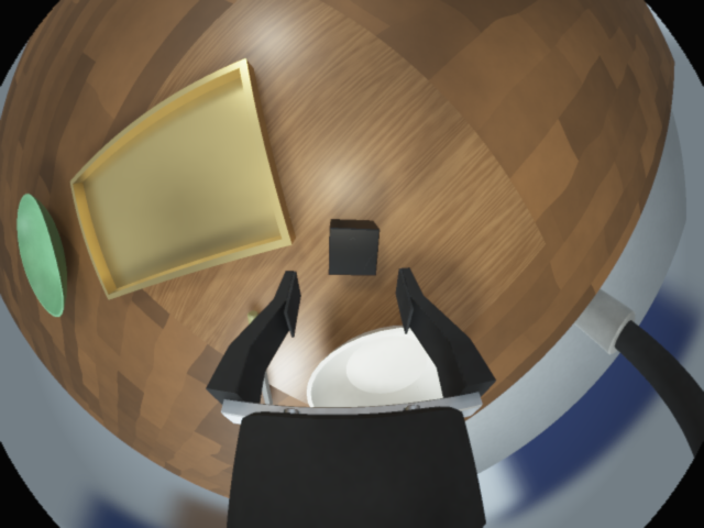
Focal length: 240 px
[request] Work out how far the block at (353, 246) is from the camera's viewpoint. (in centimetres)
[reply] I'd estimate 13.5 centimetres.
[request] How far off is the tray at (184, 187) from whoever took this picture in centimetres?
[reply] 13.8 centimetres from the camera.
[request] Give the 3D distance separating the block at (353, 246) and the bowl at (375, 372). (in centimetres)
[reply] Estimated: 12.7 centimetres.
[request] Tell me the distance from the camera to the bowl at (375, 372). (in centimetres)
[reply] Maybe 20.2 centimetres.
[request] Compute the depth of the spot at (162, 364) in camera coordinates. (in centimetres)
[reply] Its depth is about 20.1 centimetres.
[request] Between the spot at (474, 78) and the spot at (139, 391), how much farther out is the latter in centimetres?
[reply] The spot at (139, 391) is 9.7 centimetres farther back.
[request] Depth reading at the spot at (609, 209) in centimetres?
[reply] Close to 16.4 centimetres.
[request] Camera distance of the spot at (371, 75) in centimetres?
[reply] It's about 12.3 centimetres away.
